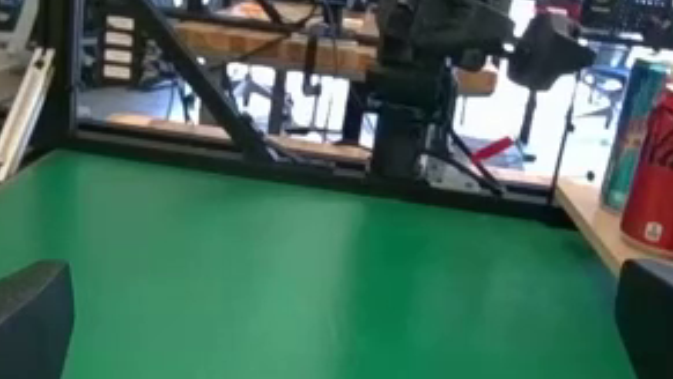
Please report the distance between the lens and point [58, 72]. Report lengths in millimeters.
796 mm
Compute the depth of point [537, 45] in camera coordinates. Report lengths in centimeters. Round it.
61 cm
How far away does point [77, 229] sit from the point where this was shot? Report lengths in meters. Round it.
0.63 m
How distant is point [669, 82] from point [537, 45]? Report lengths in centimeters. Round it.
11 cm
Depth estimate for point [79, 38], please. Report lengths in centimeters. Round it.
80 cm
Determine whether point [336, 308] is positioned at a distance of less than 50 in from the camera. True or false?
True
